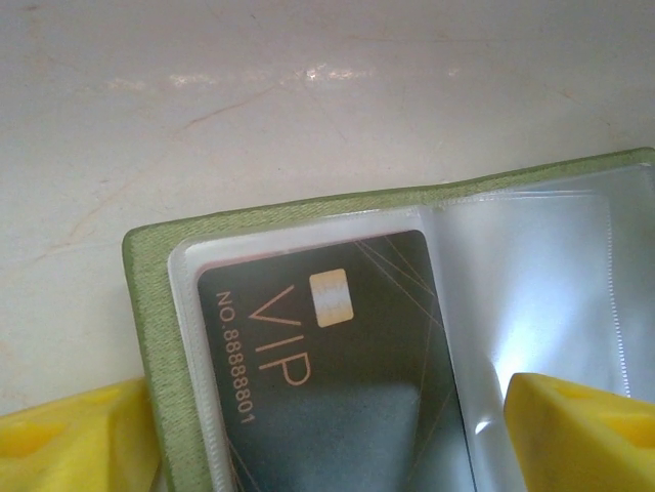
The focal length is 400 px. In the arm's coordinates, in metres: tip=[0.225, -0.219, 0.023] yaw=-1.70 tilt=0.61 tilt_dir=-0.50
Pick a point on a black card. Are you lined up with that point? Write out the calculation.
Black card: at (329, 347)
Going straight down, the gripper lands at: (334, 395)
Offset right in the picture ≈ -0.004 m
Offset up in the picture ≈ 0.013 m
Picture right, in the arm's axes = (cos(yaw), sin(yaw)) = (cos(-1.70), sin(-1.70)) = (-0.129, -0.992)
Picture up, in the arm's axes = (-sin(yaw), cos(yaw)) = (0.992, -0.129)
Move = offset right × picture right + offset up × picture up = -0.004 × (-0.129, -0.992) + 0.013 × (0.992, -0.129) = (0.013, 0.002) m
Goal = tip + move = (0.225, -0.219) + (0.013, 0.002) = (0.238, -0.217) m
Distance to move = √(0.013² + 0.002²) = 0.013 m
Lined up (within 0.02 m)? 0.013 < 0.02, so yes
